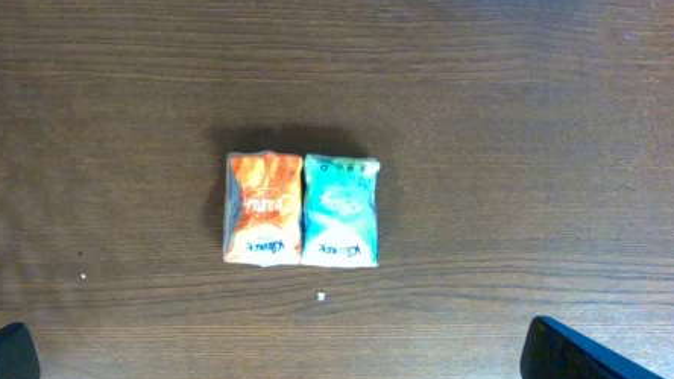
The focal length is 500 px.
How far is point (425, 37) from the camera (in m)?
0.355
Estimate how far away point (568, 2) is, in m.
0.358
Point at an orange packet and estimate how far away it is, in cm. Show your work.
Location: (263, 182)
Opposite edges: (262, 152), (262, 264)
Size in pixels = 264 - 152 = 112 px
Physical size ~ 7.6 cm
Distance from the camera = focal length * physical size / size in pixels = 500 * 7.6 / 112 = 33.9 cm
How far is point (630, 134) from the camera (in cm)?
36.5
